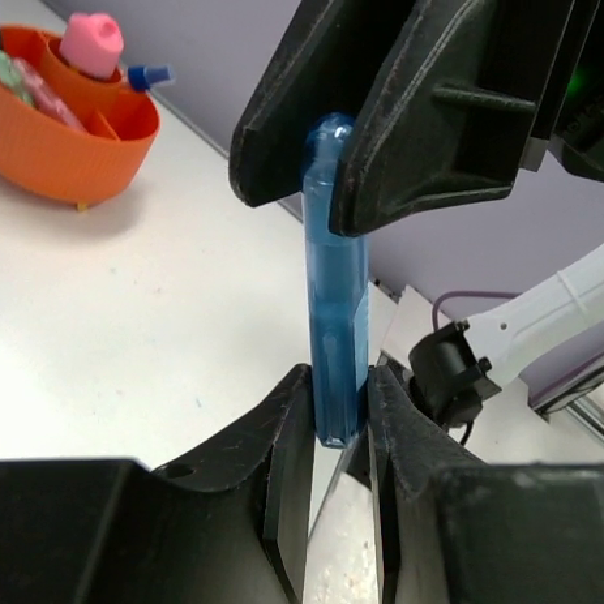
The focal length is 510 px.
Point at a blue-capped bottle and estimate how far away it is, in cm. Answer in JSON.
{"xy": [337, 260], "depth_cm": 11.3}
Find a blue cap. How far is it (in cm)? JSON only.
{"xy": [142, 77], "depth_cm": 48.4}
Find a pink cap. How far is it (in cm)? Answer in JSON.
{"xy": [93, 42], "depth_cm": 41.0}
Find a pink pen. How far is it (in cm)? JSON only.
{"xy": [47, 101], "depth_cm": 41.0}
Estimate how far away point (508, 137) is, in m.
0.14
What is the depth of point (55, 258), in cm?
43.6
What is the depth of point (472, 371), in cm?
47.2
